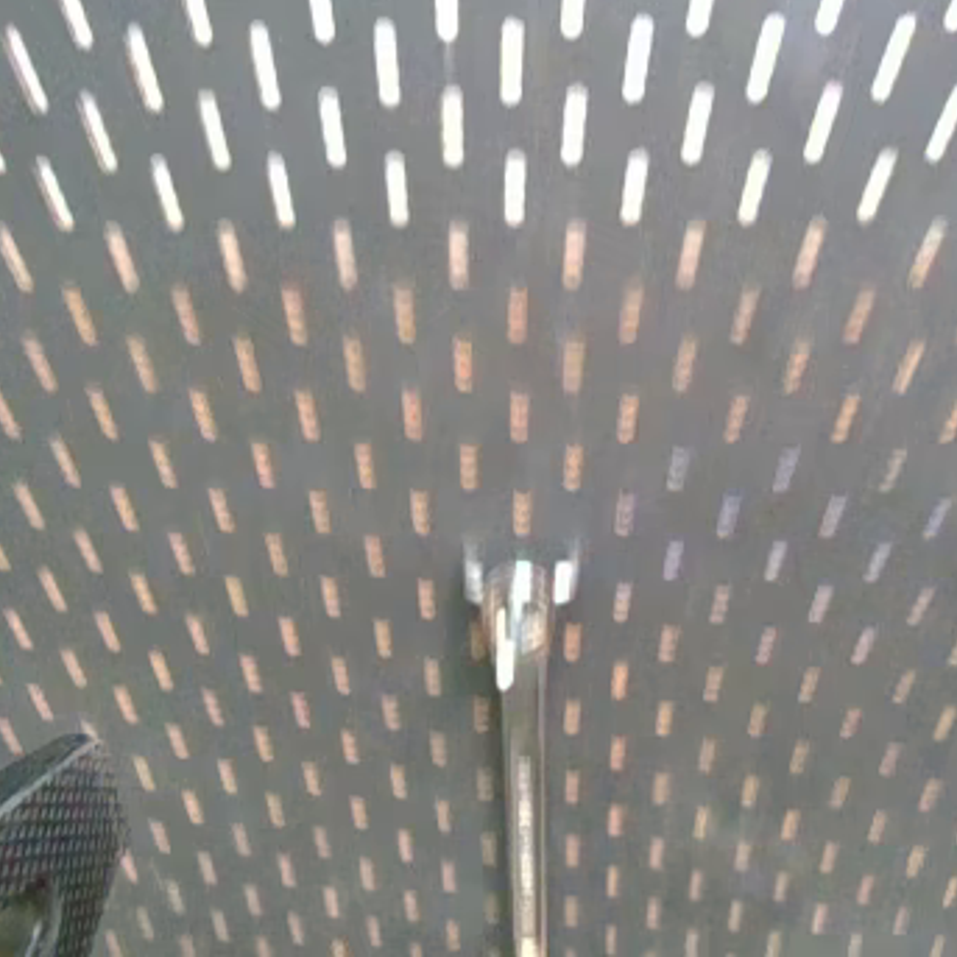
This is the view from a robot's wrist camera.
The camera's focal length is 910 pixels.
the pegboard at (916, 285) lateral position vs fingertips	Right 7.7 centimeters
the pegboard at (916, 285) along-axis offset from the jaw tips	12.9 centimeters
